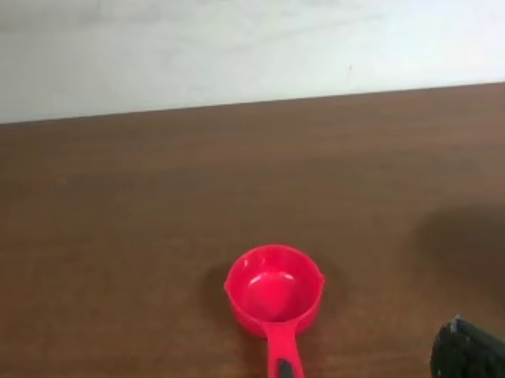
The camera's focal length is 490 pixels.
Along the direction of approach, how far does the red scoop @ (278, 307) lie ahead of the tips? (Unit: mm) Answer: ~172 mm.
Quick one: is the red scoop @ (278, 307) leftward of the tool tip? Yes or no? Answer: No.
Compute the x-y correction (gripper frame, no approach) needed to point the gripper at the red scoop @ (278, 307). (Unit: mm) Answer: 43 mm right, 146 mm down.
